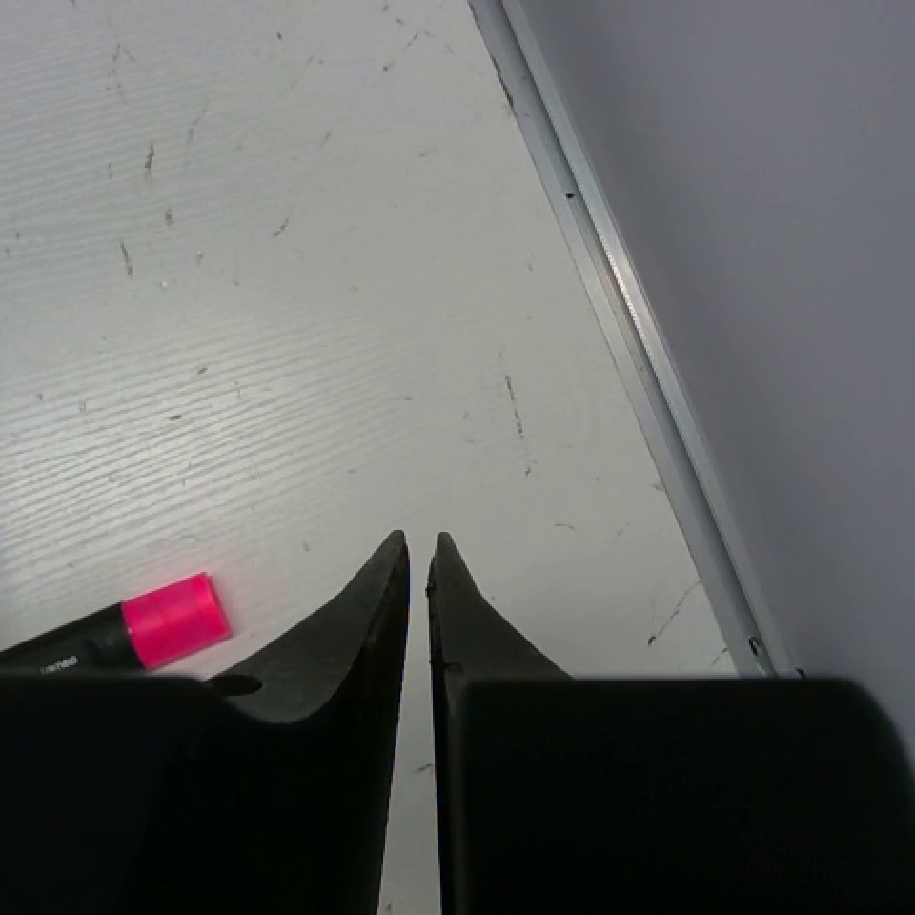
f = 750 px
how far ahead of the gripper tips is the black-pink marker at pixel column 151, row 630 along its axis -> 1.7 inches.
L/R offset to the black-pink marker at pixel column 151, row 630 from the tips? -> 4.1 inches left.
